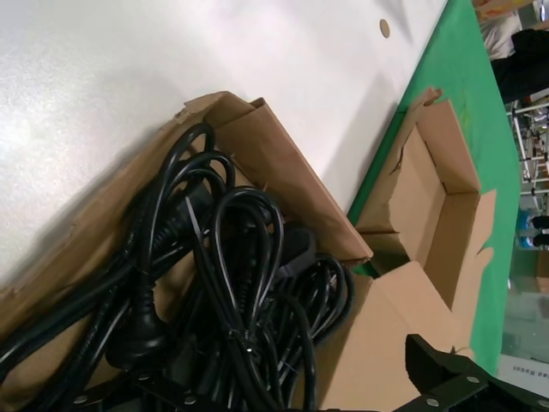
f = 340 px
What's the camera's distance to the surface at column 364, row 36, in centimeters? 43.2 centimeters.
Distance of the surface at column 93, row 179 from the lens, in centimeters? 19.9 centimeters.
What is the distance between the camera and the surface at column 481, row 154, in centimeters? 72.1 centimeters.
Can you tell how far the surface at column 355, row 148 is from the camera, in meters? 0.397 meters.
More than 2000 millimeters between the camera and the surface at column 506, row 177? No.
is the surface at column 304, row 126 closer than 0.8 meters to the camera Yes.
